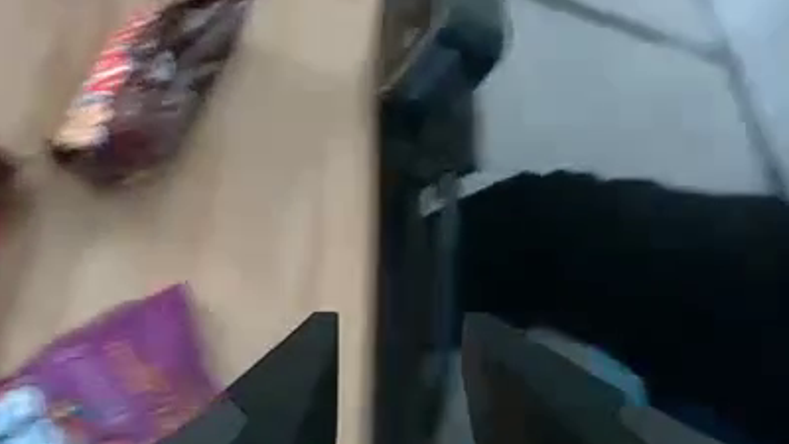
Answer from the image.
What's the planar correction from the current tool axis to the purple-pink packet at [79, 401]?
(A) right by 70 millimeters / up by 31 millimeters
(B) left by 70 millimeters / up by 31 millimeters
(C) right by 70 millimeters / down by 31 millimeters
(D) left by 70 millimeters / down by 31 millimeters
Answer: (D)
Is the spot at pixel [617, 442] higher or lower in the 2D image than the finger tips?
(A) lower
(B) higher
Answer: (A)
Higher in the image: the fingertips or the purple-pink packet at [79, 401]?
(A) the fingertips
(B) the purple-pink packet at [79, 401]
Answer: (A)
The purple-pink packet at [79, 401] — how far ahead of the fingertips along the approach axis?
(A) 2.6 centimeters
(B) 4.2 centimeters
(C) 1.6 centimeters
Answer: (A)
